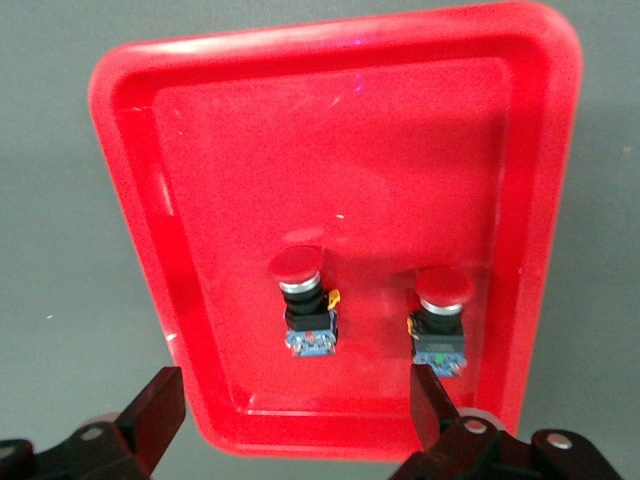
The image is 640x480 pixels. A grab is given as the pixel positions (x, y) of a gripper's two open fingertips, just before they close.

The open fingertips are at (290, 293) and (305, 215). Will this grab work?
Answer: No

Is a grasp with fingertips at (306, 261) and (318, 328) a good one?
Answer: No

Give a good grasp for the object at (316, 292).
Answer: [[274, 301], [351, 291]]

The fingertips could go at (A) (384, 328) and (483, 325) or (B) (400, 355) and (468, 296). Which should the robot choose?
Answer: A

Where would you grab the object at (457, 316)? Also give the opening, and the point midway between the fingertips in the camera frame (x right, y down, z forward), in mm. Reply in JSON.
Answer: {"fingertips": [[392, 314], [474, 315]], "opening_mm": 59, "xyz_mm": [81, 52, 287]}

